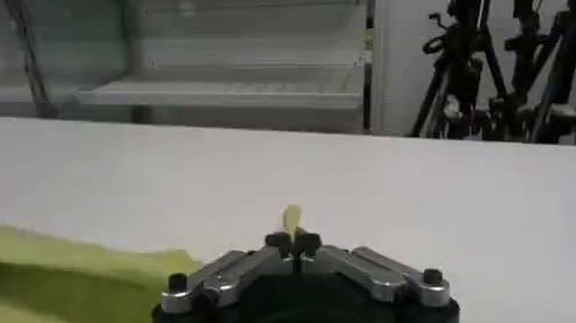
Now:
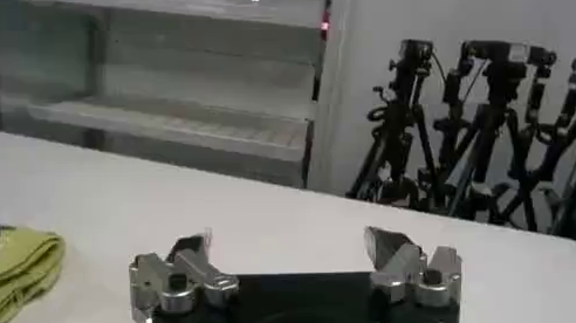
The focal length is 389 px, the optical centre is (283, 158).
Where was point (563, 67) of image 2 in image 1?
out of view
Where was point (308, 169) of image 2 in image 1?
[370, 114]
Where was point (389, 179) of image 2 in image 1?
[458, 114]
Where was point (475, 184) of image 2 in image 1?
[557, 106]
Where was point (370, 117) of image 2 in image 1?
[426, 50]
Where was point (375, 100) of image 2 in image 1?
[431, 29]
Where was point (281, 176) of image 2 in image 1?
[339, 124]
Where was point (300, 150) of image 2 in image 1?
[358, 96]
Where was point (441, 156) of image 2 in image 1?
[515, 80]
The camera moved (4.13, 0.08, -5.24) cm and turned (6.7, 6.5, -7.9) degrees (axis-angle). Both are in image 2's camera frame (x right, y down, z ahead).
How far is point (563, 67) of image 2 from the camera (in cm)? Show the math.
Match in image 1: out of view, so can't triangulate
Depth by eye: about 141.1 cm
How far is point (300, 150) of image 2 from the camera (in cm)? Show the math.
Match in image 1: (358, 96)
Lens distortion: small
Corrected for the turn = (358, 96) rotated by (-6.7, -6.5, 7.9) degrees = (317, 150)
Disparity in x = 317 - 300 = 17 px
Pixels from centre = 317 - 283 = 34 px
Depth = (focal length * move right - pixels from centre * move ahead) / disparity = (389 * 4.13 - 34 * (-5.24)) / 17 = (1606.57 - (-178.16)) / 17 = 1784.73 / 17 = 105.0 cm
